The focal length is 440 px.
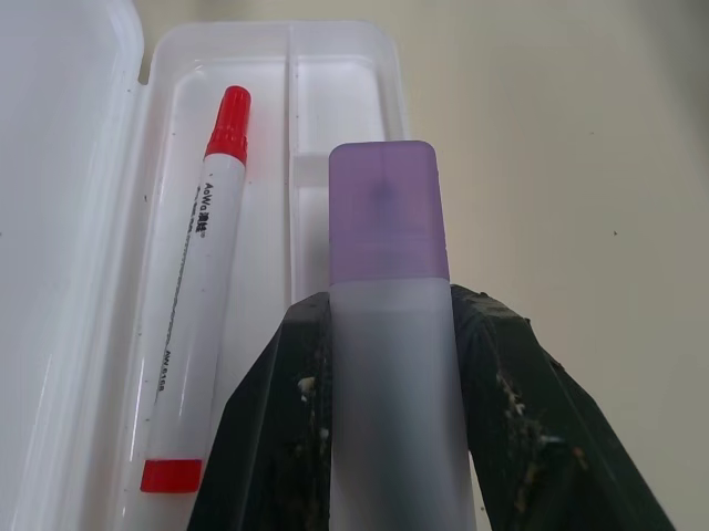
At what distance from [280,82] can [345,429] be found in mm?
135

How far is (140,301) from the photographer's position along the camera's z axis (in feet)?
0.427

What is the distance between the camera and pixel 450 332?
0.084 metres

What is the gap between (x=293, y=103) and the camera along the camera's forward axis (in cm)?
16.2

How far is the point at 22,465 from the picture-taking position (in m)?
0.112

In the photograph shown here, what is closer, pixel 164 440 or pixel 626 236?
pixel 164 440

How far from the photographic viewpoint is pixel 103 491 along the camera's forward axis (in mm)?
111

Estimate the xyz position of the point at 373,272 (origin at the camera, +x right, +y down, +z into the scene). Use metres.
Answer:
(0.004, 0.001, 0.088)

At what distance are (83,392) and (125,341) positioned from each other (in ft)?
0.055

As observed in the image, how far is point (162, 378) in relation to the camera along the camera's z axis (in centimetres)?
11.3

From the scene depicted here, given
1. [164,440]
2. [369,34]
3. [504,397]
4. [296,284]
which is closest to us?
[504,397]

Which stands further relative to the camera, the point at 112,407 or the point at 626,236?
the point at 626,236

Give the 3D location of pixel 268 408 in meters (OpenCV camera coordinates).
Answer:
(-0.012, 0.020, 0.061)

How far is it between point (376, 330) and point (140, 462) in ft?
0.252

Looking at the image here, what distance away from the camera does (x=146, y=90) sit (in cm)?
15.4

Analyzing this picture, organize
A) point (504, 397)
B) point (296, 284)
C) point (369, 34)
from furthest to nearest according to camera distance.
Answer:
point (369, 34) > point (296, 284) > point (504, 397)

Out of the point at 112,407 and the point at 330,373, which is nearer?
the point at 330,373

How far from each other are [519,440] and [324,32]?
0.172m

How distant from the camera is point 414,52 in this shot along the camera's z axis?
174mm

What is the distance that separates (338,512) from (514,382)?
0.134 feet

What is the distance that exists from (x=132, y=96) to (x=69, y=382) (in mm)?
99

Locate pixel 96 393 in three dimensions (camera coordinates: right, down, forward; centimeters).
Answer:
(-7.0, 3.4, 12.0)

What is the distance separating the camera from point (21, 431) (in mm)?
115
